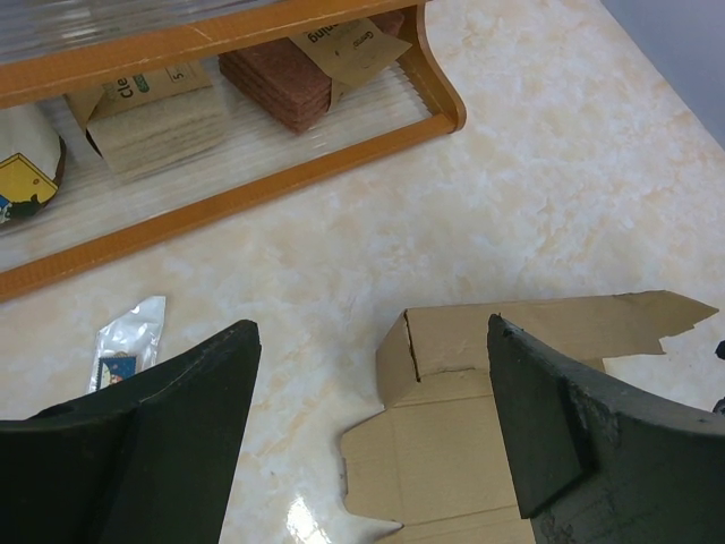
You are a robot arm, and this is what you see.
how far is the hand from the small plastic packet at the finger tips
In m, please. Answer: 0.274 m.
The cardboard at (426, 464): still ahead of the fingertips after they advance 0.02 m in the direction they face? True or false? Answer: True.
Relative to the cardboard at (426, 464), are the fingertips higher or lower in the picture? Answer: Higher.
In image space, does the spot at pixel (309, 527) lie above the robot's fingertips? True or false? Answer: False.
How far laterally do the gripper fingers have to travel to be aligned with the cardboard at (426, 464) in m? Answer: Right 0.047 m.
